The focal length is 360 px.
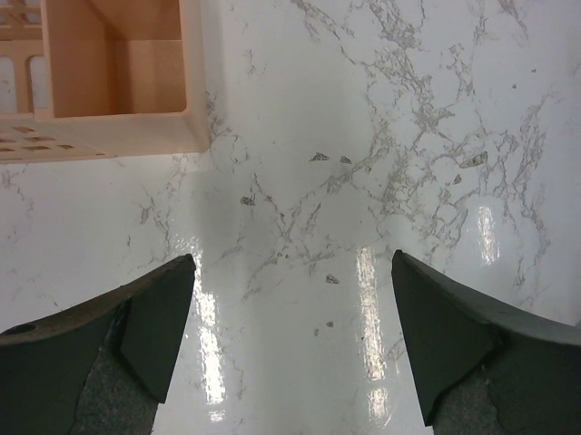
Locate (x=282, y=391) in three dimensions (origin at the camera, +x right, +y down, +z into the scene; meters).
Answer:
(-0.010, 0.128, 0.262)

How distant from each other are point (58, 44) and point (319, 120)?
16.4cm

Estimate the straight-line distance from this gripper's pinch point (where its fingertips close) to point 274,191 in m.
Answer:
0.121

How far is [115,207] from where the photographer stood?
0.815 ft

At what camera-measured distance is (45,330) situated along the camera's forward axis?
74mm

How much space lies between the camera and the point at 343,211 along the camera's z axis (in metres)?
0.269

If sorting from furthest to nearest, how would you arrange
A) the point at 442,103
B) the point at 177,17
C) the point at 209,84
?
the point at 442,103, the point at 209,84, the point at 177,17

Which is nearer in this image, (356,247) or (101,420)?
(101,420)

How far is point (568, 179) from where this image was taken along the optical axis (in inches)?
11.55

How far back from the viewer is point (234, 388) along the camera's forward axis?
0.257 meters

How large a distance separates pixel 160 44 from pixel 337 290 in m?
0.219

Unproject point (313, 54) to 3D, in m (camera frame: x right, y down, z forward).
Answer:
(0.013, -0.124, 0.268)

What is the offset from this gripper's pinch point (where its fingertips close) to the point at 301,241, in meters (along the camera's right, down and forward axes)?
(0.006, -0.002, 0.116)

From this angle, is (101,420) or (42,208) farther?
(42,208)

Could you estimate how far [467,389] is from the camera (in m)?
0.084

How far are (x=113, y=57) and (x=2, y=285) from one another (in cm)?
17.3

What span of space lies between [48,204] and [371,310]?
0.243 metres

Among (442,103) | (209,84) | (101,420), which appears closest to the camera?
(101,420)

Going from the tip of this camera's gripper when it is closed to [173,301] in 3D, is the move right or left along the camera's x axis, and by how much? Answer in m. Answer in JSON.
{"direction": "left", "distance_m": 0.041}

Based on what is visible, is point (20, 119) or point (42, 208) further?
point (42, 208)

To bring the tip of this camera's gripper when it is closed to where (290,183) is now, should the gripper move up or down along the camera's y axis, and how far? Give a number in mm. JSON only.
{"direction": "up", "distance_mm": 45}

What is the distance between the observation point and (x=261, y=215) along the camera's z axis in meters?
0.261

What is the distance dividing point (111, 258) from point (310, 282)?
0.142 m

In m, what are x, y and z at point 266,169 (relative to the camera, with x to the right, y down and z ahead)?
(-0.022, -0.036, 0.262)

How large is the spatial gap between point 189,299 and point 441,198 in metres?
0.214

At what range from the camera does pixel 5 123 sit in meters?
0.163

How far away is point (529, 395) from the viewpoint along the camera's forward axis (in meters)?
0.062
